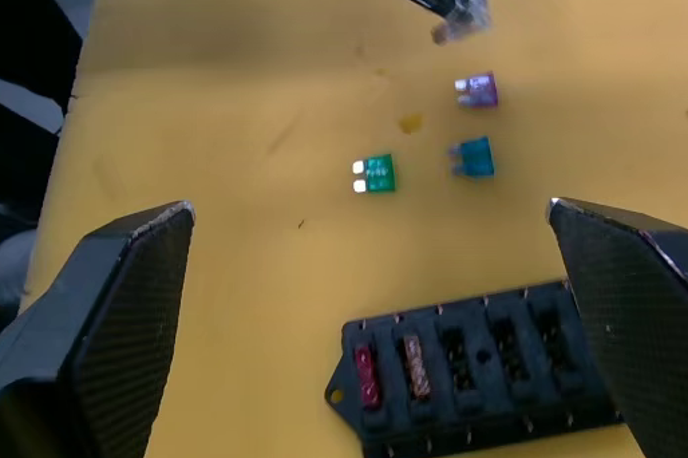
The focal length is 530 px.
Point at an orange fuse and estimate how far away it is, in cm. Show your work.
Position in the image: (414, 363)
Endpoints: (410, 335), (423, 400)
Size in the image = sqrt((423 - 410)**2 + (400 - 335)**2) = 66 px
Real size ~ 2.0 cm
Depth = focal length * real size / size in the image = 530 * 2.0 / 66 = 16.1 cm
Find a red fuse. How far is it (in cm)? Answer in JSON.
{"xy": [366, 368], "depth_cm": 16.9}
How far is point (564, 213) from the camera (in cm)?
10.1
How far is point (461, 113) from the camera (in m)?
0.252
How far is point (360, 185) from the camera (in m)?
0.236
